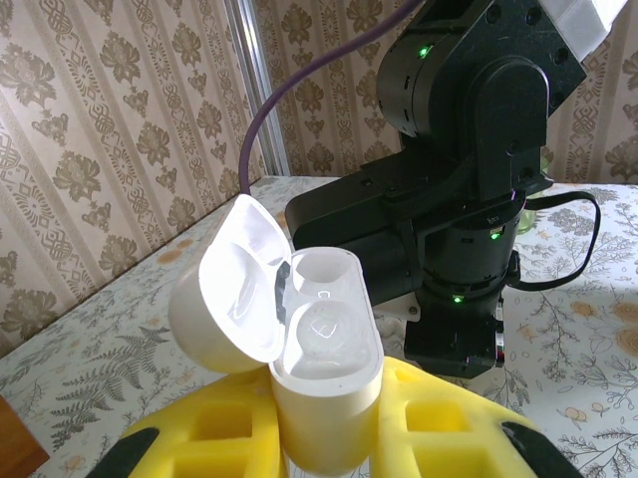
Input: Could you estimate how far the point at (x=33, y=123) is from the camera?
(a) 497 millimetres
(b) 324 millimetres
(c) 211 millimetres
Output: (a) 497 millimetres
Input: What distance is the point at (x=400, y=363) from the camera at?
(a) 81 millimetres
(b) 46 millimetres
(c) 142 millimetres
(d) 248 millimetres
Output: (a) 81 millimetres
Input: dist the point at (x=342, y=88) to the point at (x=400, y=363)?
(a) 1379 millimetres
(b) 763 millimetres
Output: (b) 763 millimetres
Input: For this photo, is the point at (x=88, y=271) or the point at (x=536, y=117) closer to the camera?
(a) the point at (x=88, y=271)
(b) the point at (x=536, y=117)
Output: (b) the point at (x=536, y=117)
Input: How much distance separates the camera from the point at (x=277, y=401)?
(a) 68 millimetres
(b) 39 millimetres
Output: (a) 68 millimetres
